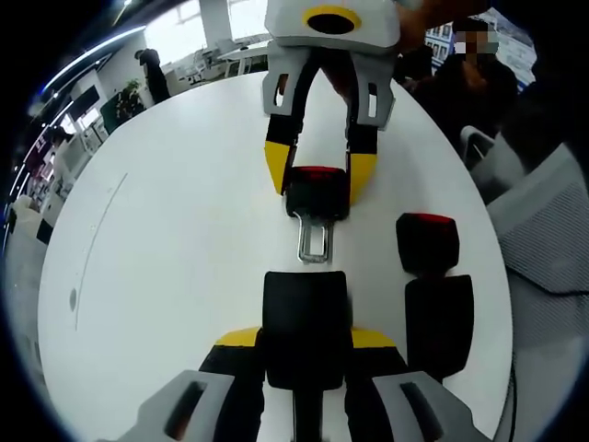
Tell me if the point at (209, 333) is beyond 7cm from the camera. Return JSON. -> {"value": true}
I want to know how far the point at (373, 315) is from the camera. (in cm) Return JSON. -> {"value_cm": 12.7}
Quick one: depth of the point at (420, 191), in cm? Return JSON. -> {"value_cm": 17.8}
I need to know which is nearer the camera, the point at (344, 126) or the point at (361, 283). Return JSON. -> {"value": "point at (361, 283)"}
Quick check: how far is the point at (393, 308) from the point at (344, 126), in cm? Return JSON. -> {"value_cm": 22.7}
